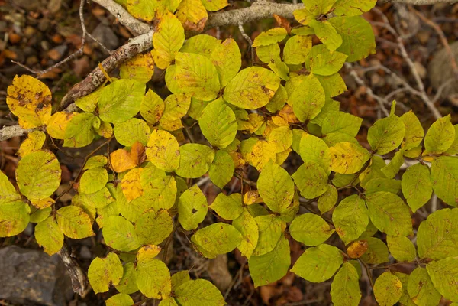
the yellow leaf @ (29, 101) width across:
5 cm
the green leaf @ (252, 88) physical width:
4 cm
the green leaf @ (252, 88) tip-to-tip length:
6 cm
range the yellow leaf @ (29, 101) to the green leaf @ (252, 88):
24 cm
